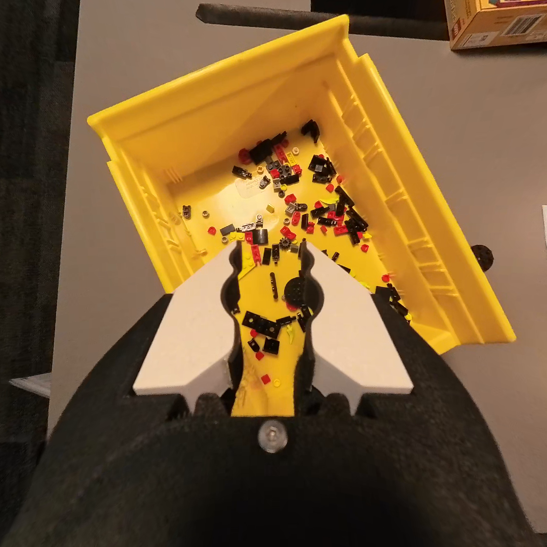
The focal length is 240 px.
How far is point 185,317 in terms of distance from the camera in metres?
0.084

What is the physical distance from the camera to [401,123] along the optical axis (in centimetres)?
18.3

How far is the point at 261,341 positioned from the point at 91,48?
0.386 metres

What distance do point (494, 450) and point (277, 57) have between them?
9.92 inches

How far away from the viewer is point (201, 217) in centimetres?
27.2

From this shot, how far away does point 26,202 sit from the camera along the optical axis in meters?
0.979

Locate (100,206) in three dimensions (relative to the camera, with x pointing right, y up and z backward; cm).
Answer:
(-19.0, 7.4, -27.0)

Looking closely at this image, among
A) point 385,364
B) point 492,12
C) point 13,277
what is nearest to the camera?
point 385,364

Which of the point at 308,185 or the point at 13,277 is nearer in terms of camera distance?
the point at 308,185

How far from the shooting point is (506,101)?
0.299 m

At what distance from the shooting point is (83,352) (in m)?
0.262

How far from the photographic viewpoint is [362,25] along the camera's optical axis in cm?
29.5

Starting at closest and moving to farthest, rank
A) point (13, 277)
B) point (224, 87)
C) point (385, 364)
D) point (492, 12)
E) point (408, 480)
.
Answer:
point (408, 480), point (385, 364), point (224, 87), point (492, 12), point (13, 277)

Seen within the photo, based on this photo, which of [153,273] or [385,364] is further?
[153,273]

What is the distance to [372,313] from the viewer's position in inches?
3.37

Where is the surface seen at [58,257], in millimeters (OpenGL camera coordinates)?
(-847, 62, -973)

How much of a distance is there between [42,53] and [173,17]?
4.150 ft

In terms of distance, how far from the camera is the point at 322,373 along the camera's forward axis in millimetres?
71

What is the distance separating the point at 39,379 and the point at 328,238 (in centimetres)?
59.3

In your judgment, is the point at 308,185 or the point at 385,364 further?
the point at 308,185

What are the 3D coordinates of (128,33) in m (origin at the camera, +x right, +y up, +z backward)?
(-0.168, 0.279, -0.281)

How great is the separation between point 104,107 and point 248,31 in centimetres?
19.0

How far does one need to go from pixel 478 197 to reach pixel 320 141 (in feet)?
0.663
